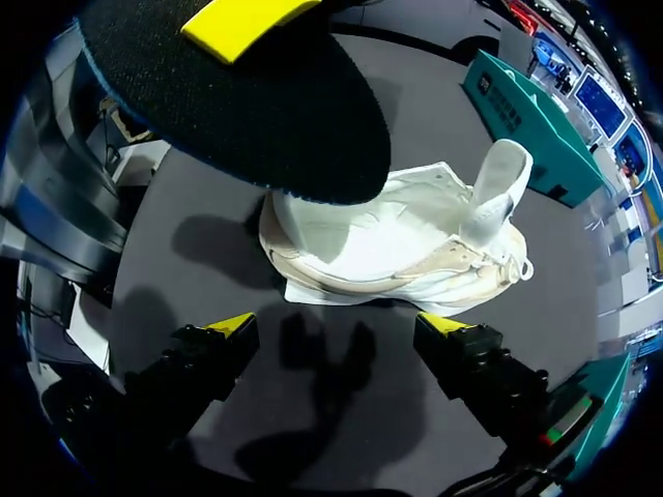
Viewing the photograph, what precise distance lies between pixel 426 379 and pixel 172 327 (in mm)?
281

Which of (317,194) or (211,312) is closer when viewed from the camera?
(317,194)

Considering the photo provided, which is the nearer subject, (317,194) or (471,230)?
(317,194)

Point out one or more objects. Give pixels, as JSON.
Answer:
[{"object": "tongue", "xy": [493, 192]}]

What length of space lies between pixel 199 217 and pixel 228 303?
4.46 inches

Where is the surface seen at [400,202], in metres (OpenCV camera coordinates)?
(0.052, -0.029, 0.173)

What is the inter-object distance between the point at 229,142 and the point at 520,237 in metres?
0.275

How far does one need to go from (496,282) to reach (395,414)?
0.556 ft

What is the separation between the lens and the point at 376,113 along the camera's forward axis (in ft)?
0.307

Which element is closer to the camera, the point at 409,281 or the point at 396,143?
the point at 409,281

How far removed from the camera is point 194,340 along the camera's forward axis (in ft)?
0.206

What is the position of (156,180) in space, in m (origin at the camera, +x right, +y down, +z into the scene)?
(-0.278, -0.090, 0.248)

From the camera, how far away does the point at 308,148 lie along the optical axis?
68 mm

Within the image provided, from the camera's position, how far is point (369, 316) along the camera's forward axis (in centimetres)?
20.6

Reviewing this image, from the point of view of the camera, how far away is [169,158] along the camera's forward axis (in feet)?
0.870

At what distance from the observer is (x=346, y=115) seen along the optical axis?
0.264 feet

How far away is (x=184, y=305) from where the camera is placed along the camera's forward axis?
0.625 feet

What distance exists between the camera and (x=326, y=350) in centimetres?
19.0
